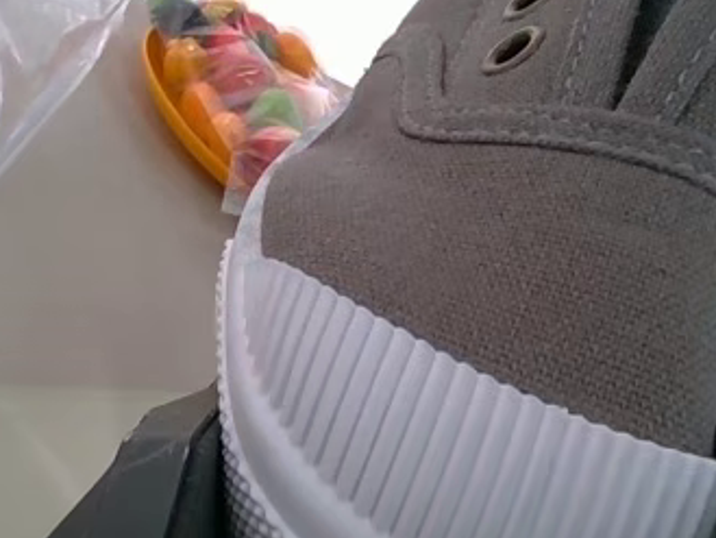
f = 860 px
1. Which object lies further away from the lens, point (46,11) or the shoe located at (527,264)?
point (46,11)
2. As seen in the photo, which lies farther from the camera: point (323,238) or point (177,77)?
point (177,77)
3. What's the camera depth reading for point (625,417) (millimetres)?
69
